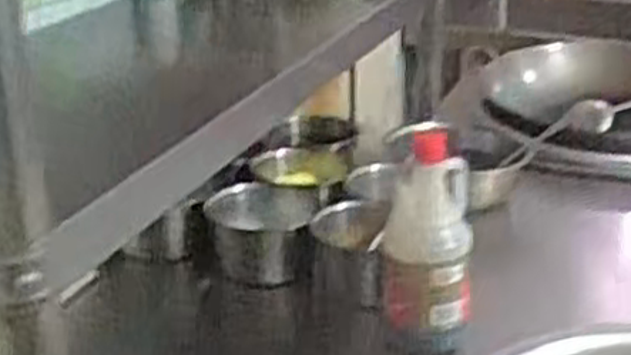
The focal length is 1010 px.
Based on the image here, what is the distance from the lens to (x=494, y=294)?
1276 mm

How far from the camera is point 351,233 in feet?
3.72

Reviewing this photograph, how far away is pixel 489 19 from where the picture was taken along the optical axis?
2207 mm

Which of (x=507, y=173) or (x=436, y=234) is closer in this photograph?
(x=436, y=234)

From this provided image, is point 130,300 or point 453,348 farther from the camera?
point 130,300

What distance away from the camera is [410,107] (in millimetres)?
2120

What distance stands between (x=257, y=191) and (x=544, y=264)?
399 mm

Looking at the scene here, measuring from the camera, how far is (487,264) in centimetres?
126.7

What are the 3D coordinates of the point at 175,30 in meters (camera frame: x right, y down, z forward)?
(-0.157, -0.166, 1.198)

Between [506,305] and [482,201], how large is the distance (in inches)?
6.18

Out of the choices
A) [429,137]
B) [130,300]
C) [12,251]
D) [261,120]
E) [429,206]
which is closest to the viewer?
[12,251]

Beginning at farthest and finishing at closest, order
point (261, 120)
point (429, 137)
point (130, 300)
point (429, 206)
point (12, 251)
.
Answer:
1. point (429, 137)
2. point (130, 300)
3. point (429, 206)
4. point (261, 120)
5. point (12, 251)

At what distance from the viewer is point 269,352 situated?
46.21 inches

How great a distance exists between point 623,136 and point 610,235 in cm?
18.8

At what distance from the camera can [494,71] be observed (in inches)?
63.16

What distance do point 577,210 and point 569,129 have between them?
125 millimetres

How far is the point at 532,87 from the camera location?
5.278 ft

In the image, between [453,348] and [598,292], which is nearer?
[453,348]

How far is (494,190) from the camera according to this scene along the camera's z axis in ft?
4.06

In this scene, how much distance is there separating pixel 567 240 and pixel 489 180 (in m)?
0.16

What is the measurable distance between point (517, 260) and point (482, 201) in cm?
10.8

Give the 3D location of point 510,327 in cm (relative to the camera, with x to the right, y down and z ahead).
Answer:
(25.4, 19.5, 129.5)

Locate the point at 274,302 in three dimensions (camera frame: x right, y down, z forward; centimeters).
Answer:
(-4.6, 14.1, 114.2)
